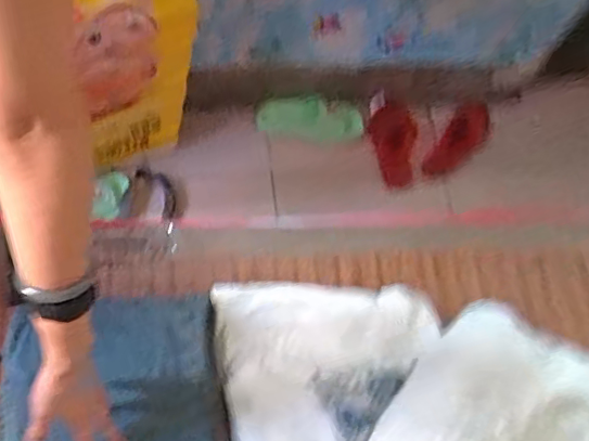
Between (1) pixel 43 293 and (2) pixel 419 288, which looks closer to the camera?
(1) pixel 43 293

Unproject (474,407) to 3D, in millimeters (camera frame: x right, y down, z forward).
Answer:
(199, 221, 755)

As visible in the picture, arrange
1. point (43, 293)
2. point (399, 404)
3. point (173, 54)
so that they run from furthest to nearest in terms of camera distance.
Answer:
point (173, 54), point (399, 404), point (43, 293)

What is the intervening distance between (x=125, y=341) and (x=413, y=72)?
110.4 cm

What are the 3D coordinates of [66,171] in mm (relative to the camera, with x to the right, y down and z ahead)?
(-156, -35, 406)

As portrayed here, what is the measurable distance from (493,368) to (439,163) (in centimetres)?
88.6

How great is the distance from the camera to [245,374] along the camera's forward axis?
2.519 feet

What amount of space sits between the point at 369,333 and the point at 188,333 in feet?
0.767

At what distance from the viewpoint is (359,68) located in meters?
1.495

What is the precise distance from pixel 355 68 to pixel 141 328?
0.932 m

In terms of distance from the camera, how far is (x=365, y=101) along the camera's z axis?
1563 mm

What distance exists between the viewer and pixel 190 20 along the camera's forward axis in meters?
1.138

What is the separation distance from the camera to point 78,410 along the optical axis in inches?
24.19

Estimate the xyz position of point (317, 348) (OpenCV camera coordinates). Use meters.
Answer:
(0.026, 0.166, 0.798)

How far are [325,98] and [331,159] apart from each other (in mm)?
139

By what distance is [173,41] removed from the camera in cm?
117.4

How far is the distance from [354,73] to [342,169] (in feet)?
0.680

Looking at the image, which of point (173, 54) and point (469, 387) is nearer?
point (469, 387)

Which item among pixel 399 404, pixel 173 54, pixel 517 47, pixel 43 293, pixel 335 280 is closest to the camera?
pixel 43 293

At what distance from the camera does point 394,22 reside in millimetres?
1432

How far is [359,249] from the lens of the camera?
3.072ft

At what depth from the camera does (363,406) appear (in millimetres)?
758

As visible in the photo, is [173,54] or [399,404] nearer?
[399,404]
